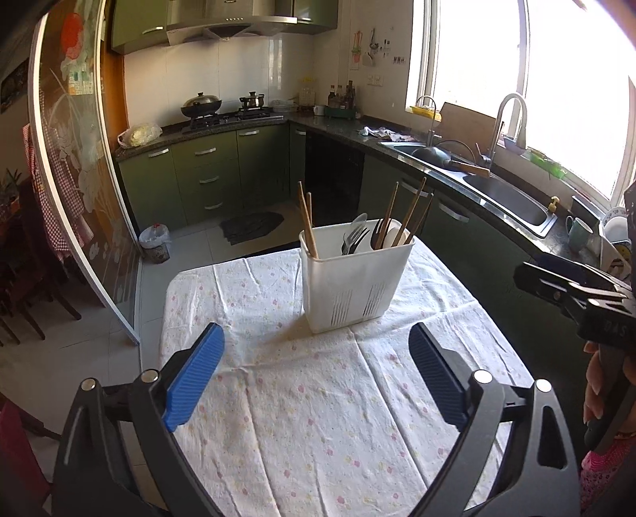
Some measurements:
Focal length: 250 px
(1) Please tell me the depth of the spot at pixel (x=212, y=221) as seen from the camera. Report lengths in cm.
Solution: It's 184.3cm away.
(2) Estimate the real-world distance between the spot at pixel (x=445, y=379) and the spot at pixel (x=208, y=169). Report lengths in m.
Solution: Just about 1.816m.
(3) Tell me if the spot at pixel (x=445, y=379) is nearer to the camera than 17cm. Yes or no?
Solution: yes
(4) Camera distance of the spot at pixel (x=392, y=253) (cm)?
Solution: The spot at pixel (x=392, y=253) sits about 29.4cm away.
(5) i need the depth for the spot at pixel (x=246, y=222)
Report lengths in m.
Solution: Looks like 1.905m.
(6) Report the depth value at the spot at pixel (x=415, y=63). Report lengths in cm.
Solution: Its depth is about 109.7cm.
